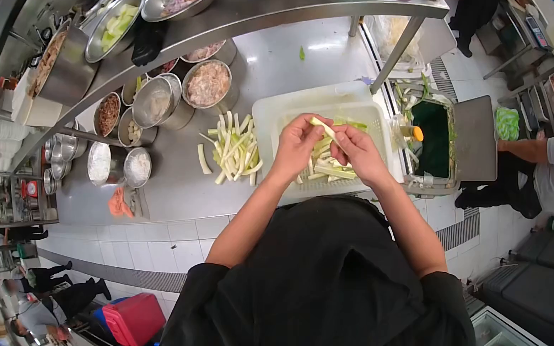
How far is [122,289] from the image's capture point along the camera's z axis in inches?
75.10

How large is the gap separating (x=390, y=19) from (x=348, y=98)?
614mm

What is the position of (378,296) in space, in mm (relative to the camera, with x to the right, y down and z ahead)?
(117, 144, 203)

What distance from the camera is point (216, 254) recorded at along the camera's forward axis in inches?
17.28

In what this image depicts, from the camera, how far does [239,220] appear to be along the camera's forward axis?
0.425 m

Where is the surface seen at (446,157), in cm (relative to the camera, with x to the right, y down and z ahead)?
(79.4, -6.2, 79.2)

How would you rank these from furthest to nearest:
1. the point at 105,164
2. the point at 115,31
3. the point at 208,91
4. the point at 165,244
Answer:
the point at 165,244 → the point at 105,164 → the point at 208,91 → the point at 115,31

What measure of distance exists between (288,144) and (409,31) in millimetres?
361

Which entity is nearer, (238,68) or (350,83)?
(350,83)

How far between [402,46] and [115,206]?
1.140 meters

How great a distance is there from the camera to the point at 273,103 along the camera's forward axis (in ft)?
2.225

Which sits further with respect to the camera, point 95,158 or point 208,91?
point 95,158

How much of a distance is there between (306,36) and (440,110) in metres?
0.732

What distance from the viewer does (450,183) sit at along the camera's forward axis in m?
0.764

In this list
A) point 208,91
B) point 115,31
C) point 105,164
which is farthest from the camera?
point 105,164

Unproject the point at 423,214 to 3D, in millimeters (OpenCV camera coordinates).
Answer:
(1155, 345, 1415)

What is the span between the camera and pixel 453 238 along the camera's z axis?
1460 millimetres

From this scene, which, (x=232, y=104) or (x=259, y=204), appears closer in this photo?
(x=259, y=204)

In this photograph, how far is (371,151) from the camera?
0.374 meters

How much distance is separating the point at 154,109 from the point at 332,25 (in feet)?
2.460

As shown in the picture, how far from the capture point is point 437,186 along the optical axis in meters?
0.773

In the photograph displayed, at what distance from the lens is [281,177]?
0.400 m

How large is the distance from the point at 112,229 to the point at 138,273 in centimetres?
58.4
